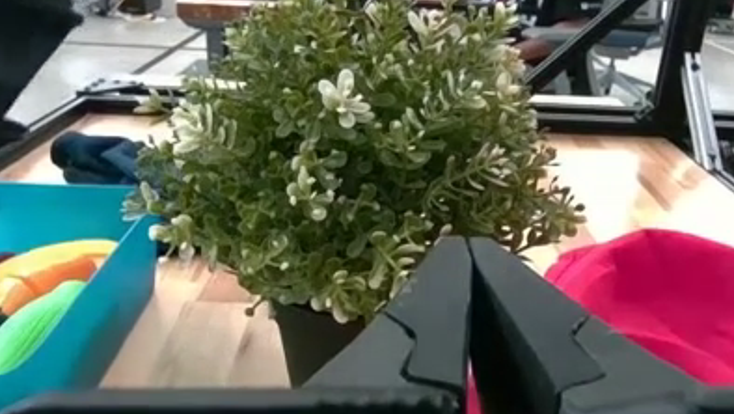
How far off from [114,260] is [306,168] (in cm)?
17.4

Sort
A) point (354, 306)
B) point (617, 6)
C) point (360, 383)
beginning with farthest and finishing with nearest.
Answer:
1. point (617, 6)
2. point (354, 306)
3. point (360, 383)

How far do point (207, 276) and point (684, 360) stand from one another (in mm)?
314

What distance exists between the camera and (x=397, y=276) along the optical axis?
0.698 ft

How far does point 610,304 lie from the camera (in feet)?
1.237

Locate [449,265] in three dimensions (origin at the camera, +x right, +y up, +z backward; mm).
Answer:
(13, -9, -92)

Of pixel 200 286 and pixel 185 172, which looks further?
pixel 200 286

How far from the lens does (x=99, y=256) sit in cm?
39.6

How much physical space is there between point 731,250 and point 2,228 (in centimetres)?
49.8

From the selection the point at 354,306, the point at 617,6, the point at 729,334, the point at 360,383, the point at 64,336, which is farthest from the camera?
the point at 617,6

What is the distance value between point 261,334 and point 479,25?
0.238 metres

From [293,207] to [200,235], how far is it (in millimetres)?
37

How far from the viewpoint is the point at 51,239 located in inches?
16.89

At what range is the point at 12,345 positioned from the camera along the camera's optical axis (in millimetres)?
312

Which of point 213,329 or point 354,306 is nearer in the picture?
point 354,306

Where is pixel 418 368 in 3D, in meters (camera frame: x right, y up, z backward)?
(0.005, -0.016, -0.062)

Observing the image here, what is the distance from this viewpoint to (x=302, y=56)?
227mm

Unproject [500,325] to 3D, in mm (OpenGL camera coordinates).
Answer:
(18, -16, -80)

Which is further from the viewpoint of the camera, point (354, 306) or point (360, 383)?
point (354, 306)

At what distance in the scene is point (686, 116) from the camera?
0.714m

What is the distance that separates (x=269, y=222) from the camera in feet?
0.756

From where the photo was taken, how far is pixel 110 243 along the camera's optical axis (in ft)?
1.352

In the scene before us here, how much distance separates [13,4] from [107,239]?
0.172 m
